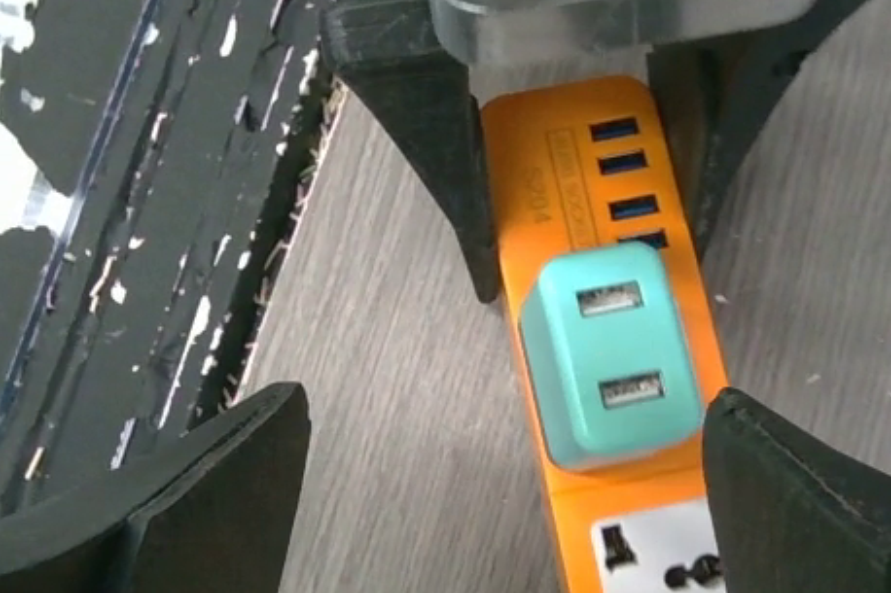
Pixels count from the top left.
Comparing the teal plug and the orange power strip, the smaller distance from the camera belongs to the teal plug.
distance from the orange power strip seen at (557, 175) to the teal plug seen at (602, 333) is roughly 64 mm
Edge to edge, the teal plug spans 32 mm.
